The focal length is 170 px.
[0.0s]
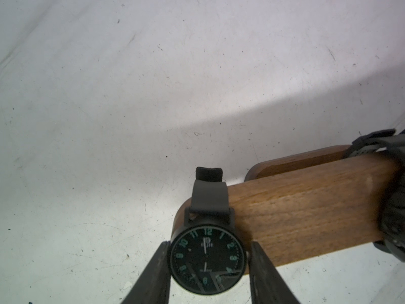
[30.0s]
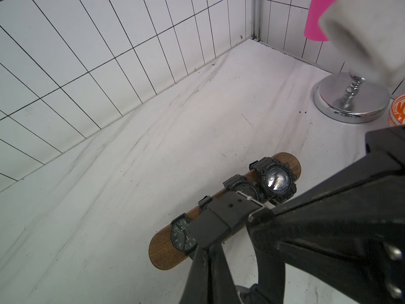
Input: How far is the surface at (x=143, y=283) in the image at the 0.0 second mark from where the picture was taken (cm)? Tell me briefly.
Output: Maybe 6.5 centimeters.
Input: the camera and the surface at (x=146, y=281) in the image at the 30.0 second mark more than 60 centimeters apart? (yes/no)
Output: No
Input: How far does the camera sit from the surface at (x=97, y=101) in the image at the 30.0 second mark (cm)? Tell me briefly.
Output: Roughly 47.8 centimeters from the viewpoint.
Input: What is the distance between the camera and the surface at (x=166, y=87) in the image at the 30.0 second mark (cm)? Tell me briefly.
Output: 51.2 centimeters from the camera.
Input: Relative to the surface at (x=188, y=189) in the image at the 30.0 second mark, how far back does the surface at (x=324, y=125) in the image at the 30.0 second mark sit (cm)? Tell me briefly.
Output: 5.7 centimeters more distance.
